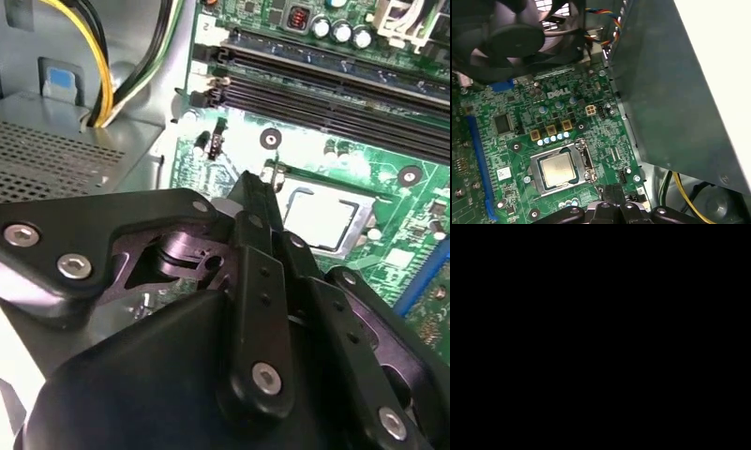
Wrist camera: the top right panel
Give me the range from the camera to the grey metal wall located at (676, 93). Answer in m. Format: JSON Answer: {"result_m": 0.112}
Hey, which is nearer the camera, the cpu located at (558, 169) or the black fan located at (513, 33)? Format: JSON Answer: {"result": "black fan"}
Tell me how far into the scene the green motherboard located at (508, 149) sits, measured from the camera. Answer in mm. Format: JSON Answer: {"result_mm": 204}
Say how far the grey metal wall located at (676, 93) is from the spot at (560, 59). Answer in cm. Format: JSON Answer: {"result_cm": 10.7}
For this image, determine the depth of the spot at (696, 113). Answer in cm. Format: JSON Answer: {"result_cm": 9.9}
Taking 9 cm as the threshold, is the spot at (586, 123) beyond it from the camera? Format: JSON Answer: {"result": true}
